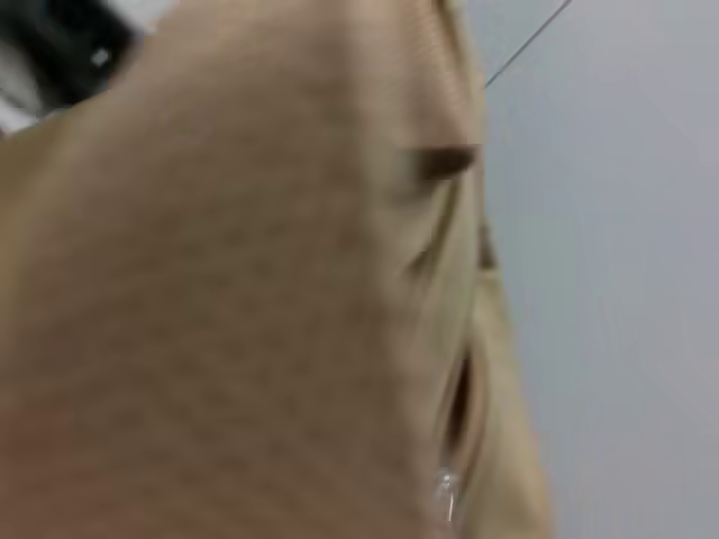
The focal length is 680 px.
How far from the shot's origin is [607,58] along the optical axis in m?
0.570

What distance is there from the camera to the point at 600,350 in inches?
18.74

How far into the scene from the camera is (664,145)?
1.715 ft

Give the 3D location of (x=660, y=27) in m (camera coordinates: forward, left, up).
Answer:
(0.567, -0.242, 0.201)

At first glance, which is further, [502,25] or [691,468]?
[502,25]

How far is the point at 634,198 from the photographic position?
1.682ft

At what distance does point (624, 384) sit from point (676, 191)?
15.2cm

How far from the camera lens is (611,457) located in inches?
17.73

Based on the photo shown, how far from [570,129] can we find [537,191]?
0.201 feet

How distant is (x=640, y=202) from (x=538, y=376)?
0.153m

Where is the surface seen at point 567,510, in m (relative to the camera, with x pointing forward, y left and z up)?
(0.445, -0.130, -0.155)

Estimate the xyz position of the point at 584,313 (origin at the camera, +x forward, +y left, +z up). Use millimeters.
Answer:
(489, -156, -31)

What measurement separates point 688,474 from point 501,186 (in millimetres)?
246

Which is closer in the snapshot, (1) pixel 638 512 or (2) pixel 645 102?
(1) pixel 638 512

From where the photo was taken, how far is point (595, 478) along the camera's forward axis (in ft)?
1.469

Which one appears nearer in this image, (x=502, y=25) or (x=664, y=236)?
(x=664, y=236)

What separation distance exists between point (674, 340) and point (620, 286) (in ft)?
0.167

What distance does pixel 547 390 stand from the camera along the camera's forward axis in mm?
475

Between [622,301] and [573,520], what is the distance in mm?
153

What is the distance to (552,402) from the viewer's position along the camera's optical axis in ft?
1.546

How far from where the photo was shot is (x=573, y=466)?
45.4 centimetres
